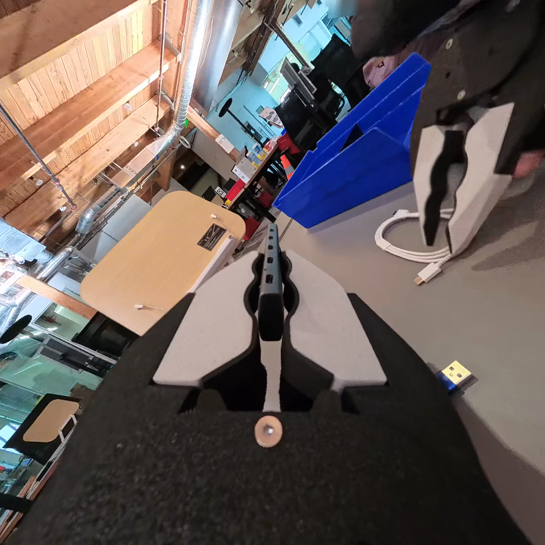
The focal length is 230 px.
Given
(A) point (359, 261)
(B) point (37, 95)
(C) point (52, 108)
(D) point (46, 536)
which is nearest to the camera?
(D) point (46, 536)

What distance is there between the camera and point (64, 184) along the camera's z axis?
4.238 metres

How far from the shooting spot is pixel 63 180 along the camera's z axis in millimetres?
4244

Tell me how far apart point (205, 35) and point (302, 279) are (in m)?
5.544

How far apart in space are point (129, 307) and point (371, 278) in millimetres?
451

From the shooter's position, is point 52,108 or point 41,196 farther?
point 41,196

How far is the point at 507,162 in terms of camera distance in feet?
0.478

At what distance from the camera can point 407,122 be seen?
1.439 feet

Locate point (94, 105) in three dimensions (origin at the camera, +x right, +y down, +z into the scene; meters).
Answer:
(-2.781, -2.608, 3.564)

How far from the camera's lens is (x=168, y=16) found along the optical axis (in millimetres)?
3792

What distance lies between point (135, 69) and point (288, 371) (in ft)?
18.709

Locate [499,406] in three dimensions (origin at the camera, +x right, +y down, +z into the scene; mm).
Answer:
(133, 78, 133)

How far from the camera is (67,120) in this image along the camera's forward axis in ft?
11.096

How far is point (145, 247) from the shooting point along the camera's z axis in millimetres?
518

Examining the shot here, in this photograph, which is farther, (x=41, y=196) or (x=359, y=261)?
(x=41, y=196)

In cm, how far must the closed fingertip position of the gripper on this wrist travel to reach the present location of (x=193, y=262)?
40.8

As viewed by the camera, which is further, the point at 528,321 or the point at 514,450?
the point at 528,321

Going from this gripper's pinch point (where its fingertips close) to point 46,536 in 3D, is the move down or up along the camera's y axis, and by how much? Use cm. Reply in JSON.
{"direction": "down", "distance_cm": 5.3}

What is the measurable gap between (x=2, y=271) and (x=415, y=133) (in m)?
5.208

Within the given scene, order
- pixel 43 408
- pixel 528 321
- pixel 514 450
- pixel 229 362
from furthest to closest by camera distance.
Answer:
1. pixel 43 408
2. pixel 528 321
3. pixel 514 450
4. pixel 229 362

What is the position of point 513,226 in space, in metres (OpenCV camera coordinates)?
(0.198, -0.038, 0.189)

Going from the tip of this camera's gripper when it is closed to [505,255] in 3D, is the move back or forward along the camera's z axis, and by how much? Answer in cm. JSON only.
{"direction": "forward", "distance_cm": 3.7}

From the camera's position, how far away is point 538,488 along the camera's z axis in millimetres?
108

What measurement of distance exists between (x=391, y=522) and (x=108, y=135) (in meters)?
6.381

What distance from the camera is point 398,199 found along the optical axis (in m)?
0.338

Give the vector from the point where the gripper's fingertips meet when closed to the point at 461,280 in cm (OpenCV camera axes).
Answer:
(16.3, 1.6, 5.2)

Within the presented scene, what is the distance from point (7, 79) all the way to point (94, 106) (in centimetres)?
156.6
